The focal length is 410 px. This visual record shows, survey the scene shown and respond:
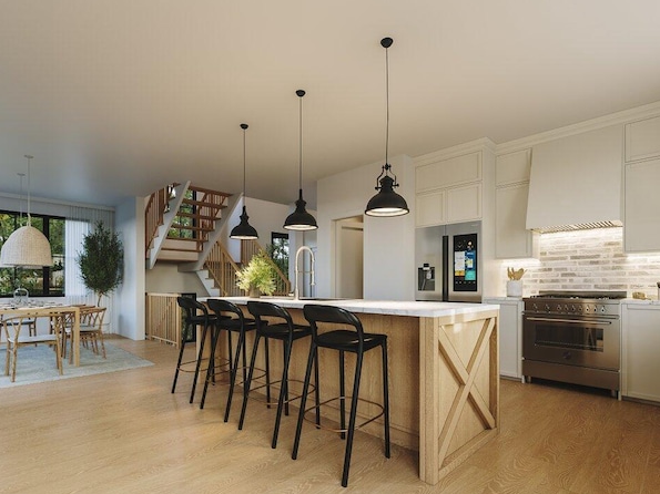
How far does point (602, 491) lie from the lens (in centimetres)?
218

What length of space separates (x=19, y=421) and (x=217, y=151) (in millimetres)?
3401

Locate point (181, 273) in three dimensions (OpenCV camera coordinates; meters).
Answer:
(-3.55, 0.62, 9.77)

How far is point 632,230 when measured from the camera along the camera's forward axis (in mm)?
3943

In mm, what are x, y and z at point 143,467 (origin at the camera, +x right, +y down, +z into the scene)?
(-1113, 1322, 2438)

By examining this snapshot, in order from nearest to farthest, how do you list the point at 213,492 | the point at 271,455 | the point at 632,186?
1. the point at 213,492
2. the point at 271,455
3. the point at 632,186

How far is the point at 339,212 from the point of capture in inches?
240

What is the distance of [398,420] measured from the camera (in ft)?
9.13

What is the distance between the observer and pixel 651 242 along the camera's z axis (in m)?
3.83

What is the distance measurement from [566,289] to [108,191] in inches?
286

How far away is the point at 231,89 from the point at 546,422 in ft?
12.3

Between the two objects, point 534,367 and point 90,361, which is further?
point 90,361

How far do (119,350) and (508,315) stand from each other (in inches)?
225

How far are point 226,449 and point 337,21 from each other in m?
2.86

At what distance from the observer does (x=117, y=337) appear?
8.03 meters

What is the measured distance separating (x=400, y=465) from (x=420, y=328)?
0.88m

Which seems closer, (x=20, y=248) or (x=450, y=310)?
(x=450, y=310)

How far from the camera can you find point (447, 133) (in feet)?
14.9

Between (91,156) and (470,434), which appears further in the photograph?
(91,156)

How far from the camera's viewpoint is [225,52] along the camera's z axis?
2950mm

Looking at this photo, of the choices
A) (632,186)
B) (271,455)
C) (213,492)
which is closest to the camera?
(213,492)

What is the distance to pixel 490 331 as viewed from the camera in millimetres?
2942

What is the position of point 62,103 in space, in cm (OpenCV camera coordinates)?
(-244, -131, 375)
